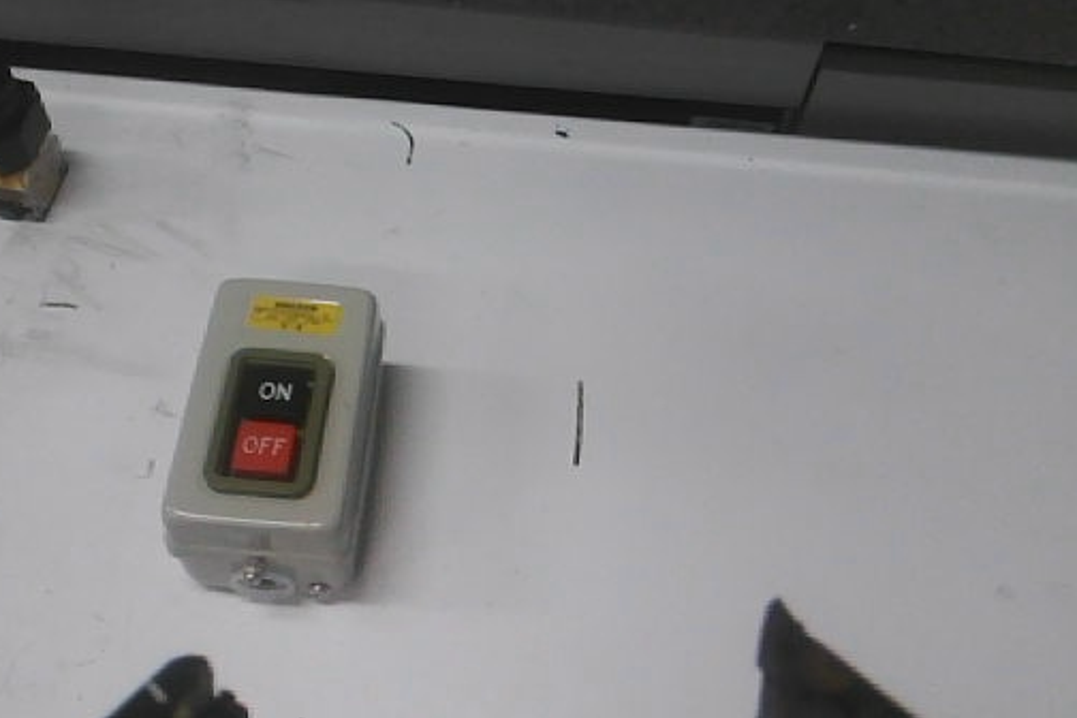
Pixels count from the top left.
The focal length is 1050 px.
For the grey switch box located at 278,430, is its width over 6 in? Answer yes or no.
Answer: No
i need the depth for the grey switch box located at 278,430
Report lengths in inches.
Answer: 12.7
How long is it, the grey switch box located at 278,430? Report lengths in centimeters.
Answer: 10.5
